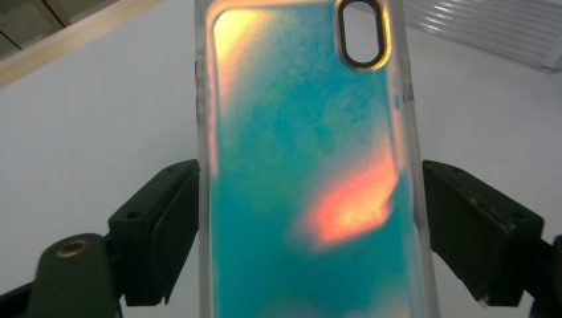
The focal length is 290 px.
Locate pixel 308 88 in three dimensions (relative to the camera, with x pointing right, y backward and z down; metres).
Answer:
(0.008, -0.087, -0.022)

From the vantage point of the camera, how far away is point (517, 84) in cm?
21.5

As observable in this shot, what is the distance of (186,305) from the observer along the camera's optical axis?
0.15m

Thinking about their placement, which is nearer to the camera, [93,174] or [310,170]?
[310,170]

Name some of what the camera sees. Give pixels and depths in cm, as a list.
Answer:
- case [305, 164]: 8.4 cm

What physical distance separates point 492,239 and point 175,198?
0.08 m

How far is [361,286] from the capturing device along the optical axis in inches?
3.11

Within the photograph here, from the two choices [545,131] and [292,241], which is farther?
[545,131]

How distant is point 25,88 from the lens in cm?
26.6

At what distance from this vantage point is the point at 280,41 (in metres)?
0.09

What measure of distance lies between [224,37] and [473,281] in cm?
9.7

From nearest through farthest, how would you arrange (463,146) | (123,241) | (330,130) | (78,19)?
(123,241)
(330,130)
(463,146)
(78,19)

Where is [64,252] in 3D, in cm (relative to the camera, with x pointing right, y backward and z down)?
(-4.6, -6.1, 2.0)

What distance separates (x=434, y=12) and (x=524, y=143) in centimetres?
15.4

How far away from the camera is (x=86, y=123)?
233mm

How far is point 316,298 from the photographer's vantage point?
79 mm

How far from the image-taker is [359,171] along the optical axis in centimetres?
8.2

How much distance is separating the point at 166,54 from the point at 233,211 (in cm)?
24.4
